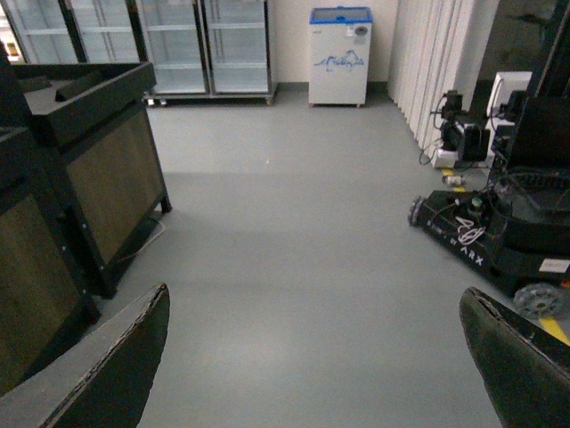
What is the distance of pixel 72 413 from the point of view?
0.062m

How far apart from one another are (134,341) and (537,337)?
3.50 inches

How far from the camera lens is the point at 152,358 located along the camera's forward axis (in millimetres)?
89

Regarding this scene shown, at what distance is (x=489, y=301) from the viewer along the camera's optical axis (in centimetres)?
8.9

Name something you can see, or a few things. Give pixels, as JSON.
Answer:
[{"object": "floor", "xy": [294, 251]}]

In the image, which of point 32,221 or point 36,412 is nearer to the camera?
point 36,412

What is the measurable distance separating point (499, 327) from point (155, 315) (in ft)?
0.274

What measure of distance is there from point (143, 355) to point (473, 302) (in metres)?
0.085

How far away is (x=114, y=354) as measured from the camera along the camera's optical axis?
0.072m

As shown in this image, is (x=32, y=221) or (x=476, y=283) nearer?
(x=32, y=221)

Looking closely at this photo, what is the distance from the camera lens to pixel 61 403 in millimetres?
60

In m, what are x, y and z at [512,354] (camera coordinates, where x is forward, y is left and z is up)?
(0.080, -0.051, -0.031)

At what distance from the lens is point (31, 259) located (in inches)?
36.45

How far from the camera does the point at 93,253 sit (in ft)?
3.768

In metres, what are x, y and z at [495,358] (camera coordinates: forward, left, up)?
(0.085, -0.051, -0.034)

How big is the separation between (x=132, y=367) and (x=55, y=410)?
0.021 meters

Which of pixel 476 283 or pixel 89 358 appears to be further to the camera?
pixel 476 283

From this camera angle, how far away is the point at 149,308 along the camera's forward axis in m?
0.085
